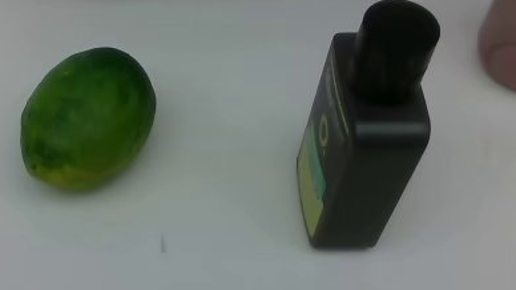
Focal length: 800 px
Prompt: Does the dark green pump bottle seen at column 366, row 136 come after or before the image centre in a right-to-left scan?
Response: before

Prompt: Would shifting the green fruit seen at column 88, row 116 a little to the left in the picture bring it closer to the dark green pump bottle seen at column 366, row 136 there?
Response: no

